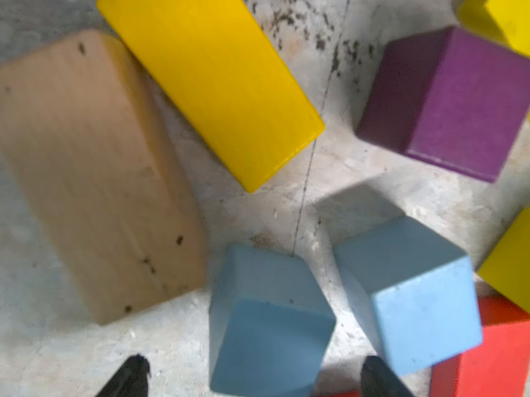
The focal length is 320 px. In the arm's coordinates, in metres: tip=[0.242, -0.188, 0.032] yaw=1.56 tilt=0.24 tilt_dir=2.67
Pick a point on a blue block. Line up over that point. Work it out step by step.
Blue block: pixel (270, 315)
Spot straight below the gripper: (253, 366)
Gap right in the image ≈ 0.004 m
Gap up in the image ≈ 0.019 m
Image right, in the arm's axes = (cos(yaw), sin(yaw)) = (cos(1.56), sin(1.56)) = (0.011, 1.000)
Image up, in the arm's axes = (-sin(yaw), cos(yaw)) = (-1.000, 0.011)
Move = gap right × image right + gap up × image up = 0.004 × (0.011, 1.000) + 0.019 × (-1.000, 0.011) = (-0.019, 0.004) m
New position = tip + move = (0.242, -0.188) + (-0.019, 0.004) = (0.223, -0.184) m
Length of the move = √((-0.019)² + 0.004²) = 0.019 m
Lined up to begin with (within 0.02 m)? 0.019 < 0.02, so yes
